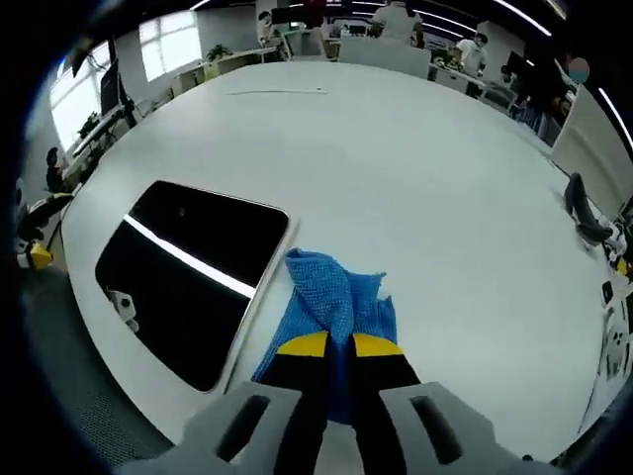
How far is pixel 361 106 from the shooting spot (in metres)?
0.34

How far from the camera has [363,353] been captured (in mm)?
84

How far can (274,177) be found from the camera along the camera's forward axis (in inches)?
8.09

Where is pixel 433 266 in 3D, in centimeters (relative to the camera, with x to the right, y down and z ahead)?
(8.7, 2.1, 15.5)

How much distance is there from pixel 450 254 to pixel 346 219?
9.8 cm

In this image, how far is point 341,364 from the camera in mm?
96

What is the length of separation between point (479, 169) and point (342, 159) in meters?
0.22

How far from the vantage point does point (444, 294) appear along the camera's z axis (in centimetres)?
14.1

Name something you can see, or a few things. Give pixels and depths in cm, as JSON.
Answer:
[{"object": "crumpled blue microfibre cleaning cloth", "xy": [333, 298], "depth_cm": 10.9}, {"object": "large round white bench", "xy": [415, 179], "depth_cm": 21.4}]

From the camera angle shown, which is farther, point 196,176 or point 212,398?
point 196,176

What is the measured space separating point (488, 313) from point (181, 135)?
20.59 inches

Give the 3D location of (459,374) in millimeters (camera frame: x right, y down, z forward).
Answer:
(96, 98, 106)

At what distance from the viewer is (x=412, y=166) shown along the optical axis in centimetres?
22.8

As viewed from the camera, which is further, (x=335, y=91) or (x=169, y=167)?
(x=335, y=91)

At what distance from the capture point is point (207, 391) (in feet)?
0.30

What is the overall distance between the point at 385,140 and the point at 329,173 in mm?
117

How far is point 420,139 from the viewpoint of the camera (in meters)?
0.28

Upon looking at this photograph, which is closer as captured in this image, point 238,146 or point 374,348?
point 374,348
